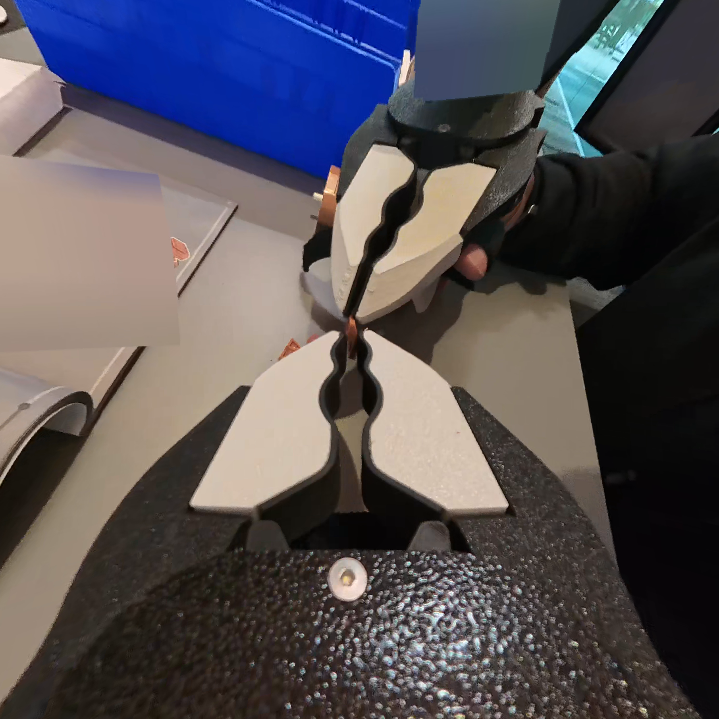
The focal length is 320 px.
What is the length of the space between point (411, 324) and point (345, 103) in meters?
0.178

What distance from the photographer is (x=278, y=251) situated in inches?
9.70

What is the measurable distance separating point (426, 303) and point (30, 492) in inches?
8.12

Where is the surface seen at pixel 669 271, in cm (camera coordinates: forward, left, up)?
(26.0, -24.6, 7.0)

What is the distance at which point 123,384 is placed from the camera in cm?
16.8

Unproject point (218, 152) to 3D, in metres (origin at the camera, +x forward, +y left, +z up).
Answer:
(0.280, 0.125, 0.183)

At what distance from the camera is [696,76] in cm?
60.7

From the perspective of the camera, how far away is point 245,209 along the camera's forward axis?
0.844ft

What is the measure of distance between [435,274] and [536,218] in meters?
0.213

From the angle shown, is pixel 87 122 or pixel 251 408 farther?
pixel 87 122

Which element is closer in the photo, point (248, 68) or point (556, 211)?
point (248, 68)

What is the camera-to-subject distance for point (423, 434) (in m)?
0.080

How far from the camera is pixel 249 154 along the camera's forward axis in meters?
0.292

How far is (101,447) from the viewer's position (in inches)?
5.97

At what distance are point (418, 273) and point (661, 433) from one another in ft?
0.693

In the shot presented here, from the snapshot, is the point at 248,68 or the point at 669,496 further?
the point at 248,68

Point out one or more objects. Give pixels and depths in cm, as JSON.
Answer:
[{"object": "open grey booklet", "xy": [33, 413], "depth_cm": 11.9}, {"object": "grey table", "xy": [239, 293], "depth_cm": 21.8}]

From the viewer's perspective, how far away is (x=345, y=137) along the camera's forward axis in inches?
10.60
